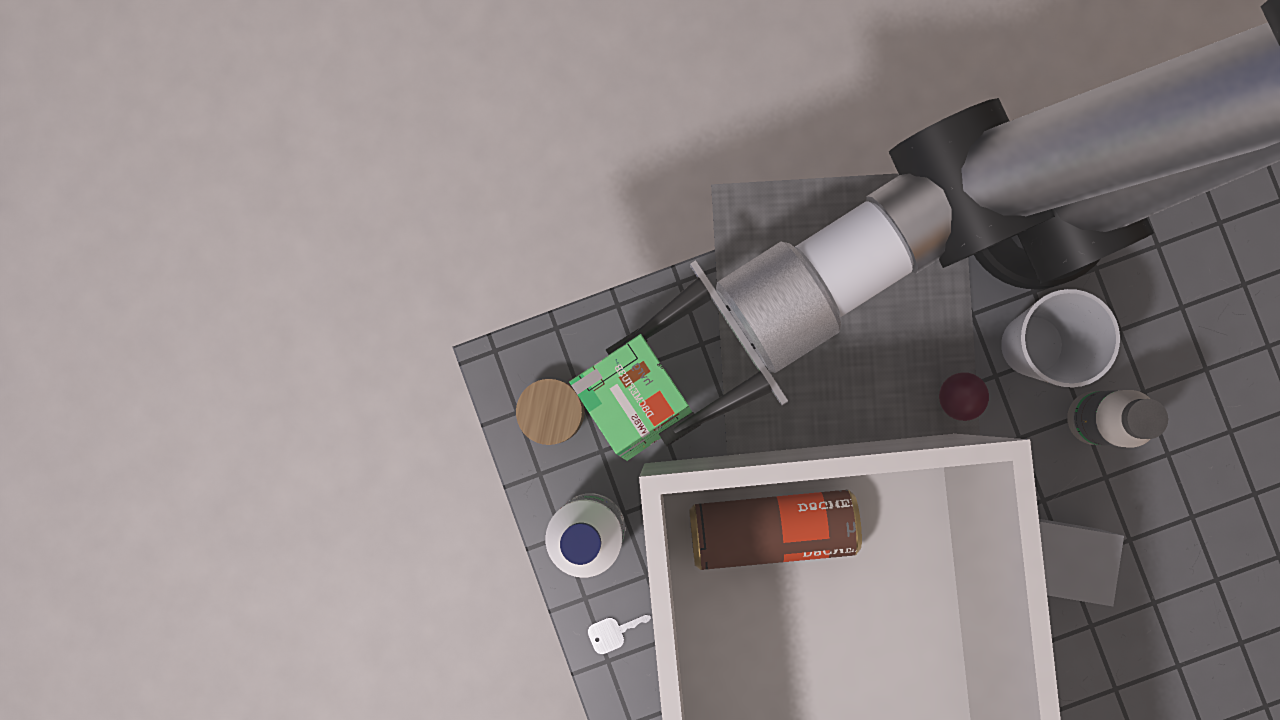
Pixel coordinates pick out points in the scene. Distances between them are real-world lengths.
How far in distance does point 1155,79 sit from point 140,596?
55.43 inches

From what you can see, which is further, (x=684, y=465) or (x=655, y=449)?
(x=655, y=449)

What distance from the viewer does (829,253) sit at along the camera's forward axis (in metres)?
0.932

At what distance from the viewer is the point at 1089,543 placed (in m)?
1.002

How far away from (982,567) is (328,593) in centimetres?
98.5

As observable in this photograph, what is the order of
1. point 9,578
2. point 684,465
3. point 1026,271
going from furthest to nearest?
1. point 9,578
2. point 1026,271
3. point 684,465

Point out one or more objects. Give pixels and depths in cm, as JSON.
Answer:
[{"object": "cylinder", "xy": [549, 412], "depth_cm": 104.0}]

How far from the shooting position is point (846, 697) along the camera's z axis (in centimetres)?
105.7

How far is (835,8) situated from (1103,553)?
0.930 metres

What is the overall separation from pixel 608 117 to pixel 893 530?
0.820 metres

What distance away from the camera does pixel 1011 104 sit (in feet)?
5.512

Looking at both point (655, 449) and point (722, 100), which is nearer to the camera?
point (655, 449)

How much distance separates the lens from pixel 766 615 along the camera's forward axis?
1061 mm

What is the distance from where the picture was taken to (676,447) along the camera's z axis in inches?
42.22

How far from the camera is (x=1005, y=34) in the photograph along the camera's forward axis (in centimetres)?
168.4

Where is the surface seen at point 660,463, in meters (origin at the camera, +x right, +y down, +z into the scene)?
(0.017, 0.084, 1.036)

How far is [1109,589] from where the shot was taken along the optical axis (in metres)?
1.000

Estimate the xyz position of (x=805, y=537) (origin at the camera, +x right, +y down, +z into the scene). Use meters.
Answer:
(0.131, 0.140, 1.011)
